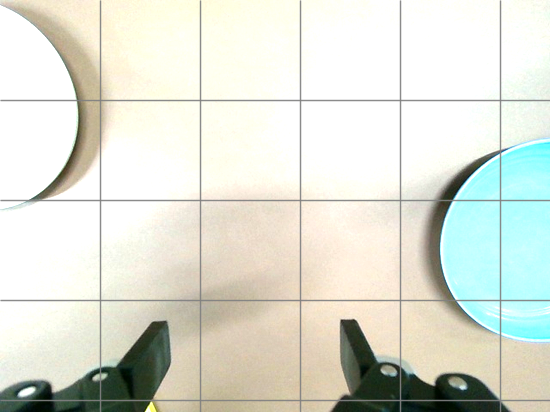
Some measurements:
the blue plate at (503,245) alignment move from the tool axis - right 242 millimetres, then up 2 millimetres
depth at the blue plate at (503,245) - 334 millimetres
